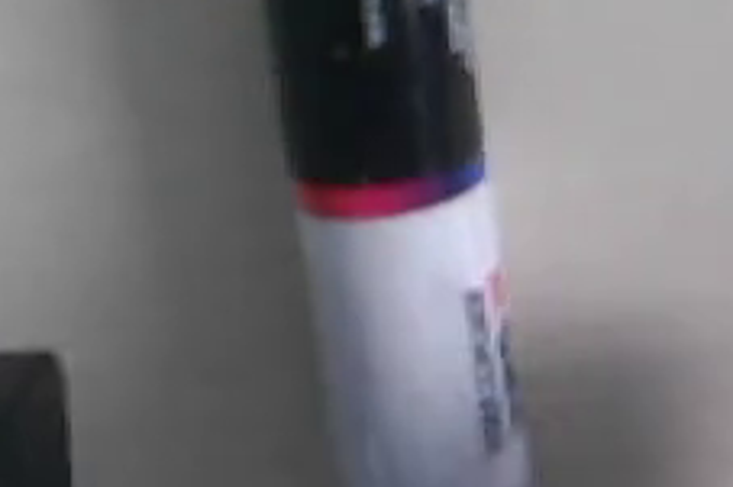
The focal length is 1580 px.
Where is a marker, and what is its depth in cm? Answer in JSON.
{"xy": [395, 159], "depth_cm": 11.1}
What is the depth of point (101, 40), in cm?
12.7
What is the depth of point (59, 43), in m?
0.127
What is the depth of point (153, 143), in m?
0.129
